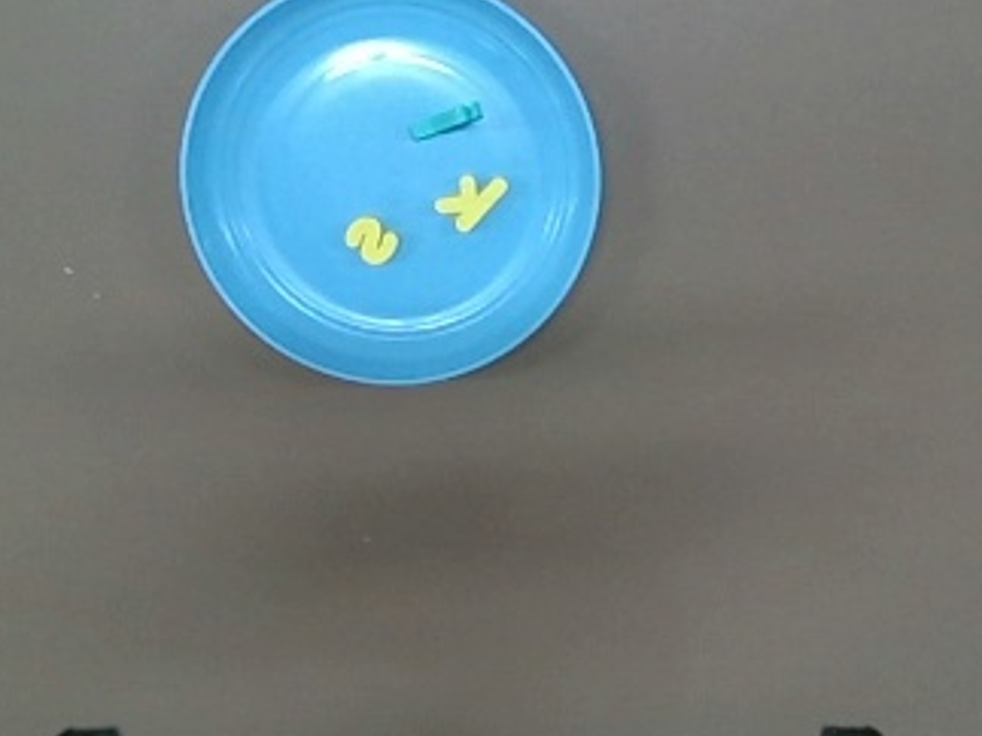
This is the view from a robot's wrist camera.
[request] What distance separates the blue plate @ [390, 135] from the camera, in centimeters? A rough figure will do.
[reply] 57 centimeters.
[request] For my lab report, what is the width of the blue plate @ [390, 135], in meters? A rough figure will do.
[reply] Best guess: 0.20 meters.
